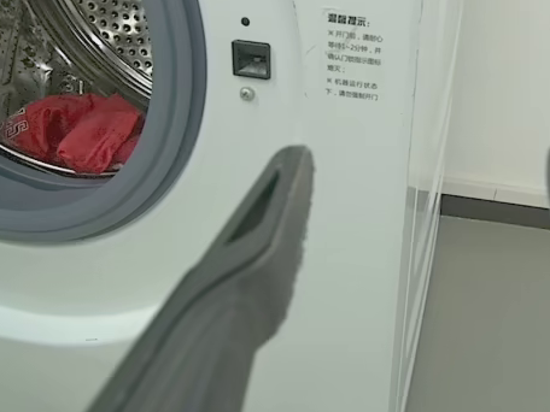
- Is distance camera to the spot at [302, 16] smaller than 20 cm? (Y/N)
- N.
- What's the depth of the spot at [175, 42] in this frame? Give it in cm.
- Somewhere near 36.7 cm.
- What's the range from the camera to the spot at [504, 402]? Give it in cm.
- It's 71.6 cm away.
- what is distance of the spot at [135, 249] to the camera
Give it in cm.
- Around 47.9 cm.
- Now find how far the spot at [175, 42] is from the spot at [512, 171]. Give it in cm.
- Straight line: 74.5 cm.
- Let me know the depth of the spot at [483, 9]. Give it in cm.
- Depth: 83.4 cm.
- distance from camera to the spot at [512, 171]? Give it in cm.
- 95.6 cm from the camera.
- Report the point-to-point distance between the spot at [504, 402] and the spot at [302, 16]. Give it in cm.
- I'd say 59.4 cm.
